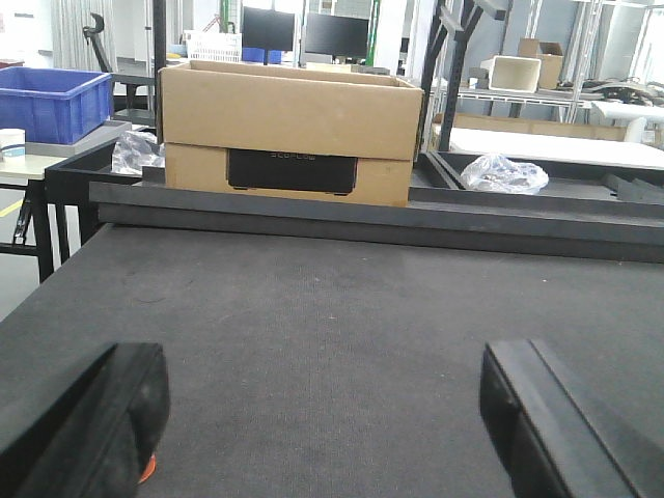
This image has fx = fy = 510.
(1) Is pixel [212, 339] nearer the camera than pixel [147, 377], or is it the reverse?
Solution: Pixel [147, 377].
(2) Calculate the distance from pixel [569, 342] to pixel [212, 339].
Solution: About 481 millimetres.
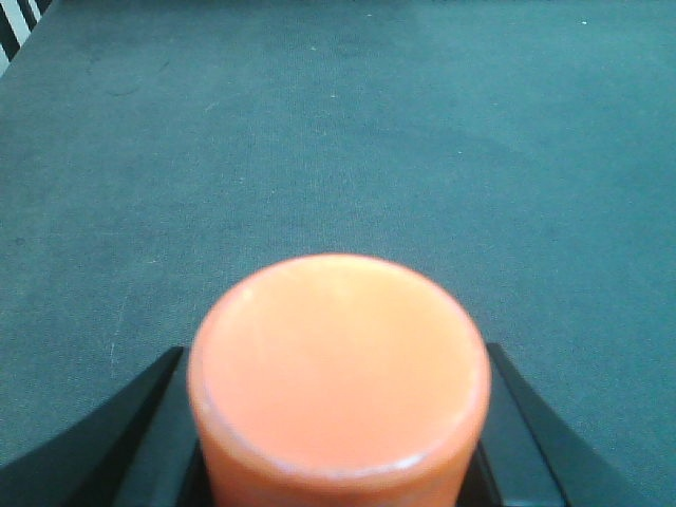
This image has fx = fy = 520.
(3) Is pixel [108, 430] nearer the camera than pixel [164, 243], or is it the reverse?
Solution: Pixel [108, 430].
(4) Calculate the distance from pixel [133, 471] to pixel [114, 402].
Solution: About 14 millimetres.
